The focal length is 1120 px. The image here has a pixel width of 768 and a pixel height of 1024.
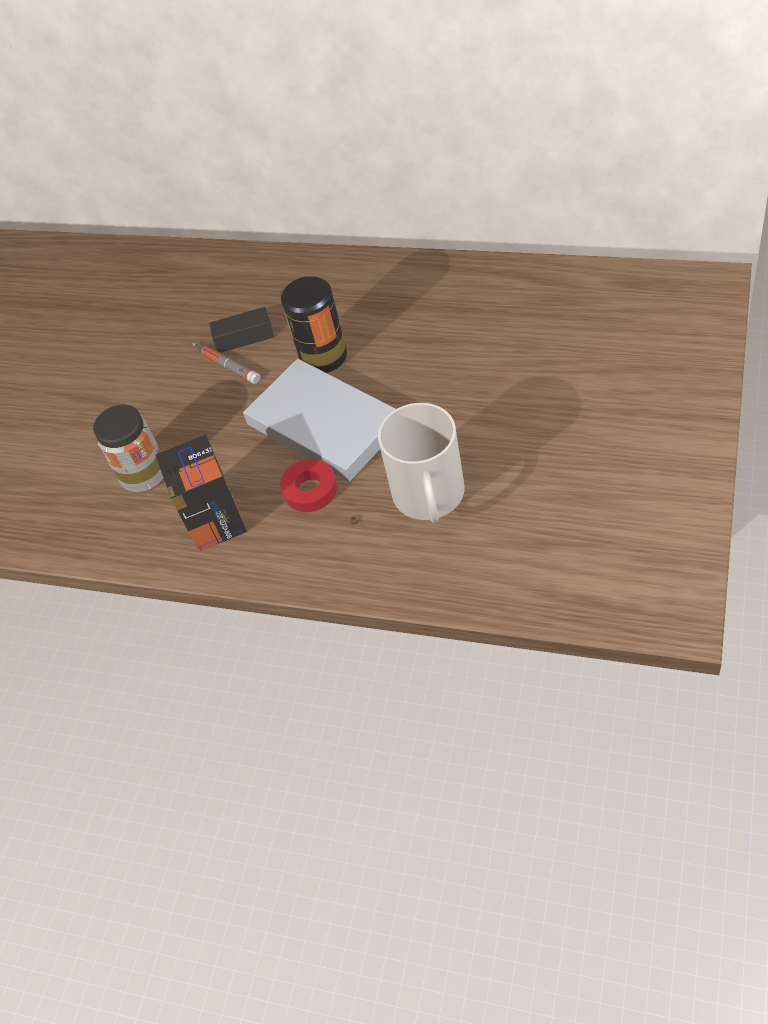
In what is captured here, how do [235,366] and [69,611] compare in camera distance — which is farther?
[69,611]

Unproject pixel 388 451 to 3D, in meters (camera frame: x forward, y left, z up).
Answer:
(1.338, -0.005, 0.072)

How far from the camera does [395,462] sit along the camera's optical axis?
4.177ft

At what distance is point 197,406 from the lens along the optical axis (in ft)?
4.97

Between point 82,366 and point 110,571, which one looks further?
point 82,366

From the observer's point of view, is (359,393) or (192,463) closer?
(192,463)

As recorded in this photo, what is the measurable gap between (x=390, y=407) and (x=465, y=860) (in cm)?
89.2

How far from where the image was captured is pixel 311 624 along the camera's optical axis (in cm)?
224.5

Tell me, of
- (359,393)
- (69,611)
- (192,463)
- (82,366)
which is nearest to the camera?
(192,463)

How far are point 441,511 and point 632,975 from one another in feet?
3.00

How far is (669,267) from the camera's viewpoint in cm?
153.4

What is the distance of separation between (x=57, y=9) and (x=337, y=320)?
1.879 ft

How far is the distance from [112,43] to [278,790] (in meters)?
1.27

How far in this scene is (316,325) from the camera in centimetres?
143.9

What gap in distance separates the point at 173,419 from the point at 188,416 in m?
0.02

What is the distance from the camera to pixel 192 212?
1.77m

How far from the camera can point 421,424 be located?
134.1cm

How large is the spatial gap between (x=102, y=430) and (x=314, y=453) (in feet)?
0.85

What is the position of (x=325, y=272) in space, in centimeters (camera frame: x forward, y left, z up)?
(163.2, 8.5, 34.8)

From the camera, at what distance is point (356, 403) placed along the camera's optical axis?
1442mm

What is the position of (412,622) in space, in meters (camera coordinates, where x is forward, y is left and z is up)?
(1.274, -0.032, -0.125)

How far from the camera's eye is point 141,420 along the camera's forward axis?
137.8cm

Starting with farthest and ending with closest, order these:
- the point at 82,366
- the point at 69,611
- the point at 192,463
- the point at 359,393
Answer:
the point at 69,611, the point at 82,366, the point at 359,393, the point at 192,463
